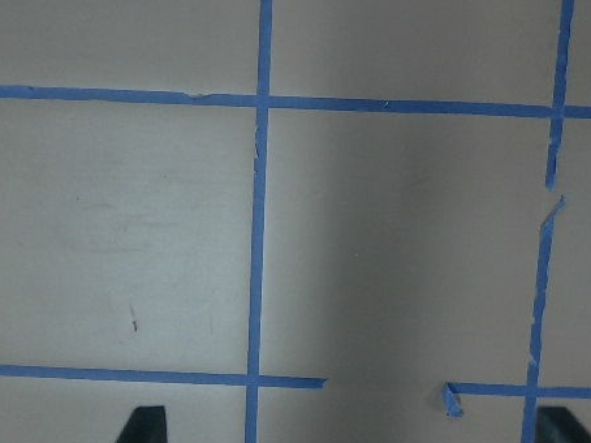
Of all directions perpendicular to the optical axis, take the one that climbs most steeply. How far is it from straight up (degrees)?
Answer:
81
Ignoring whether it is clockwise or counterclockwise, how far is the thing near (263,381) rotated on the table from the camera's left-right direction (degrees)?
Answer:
0
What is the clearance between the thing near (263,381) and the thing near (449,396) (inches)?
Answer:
4.0
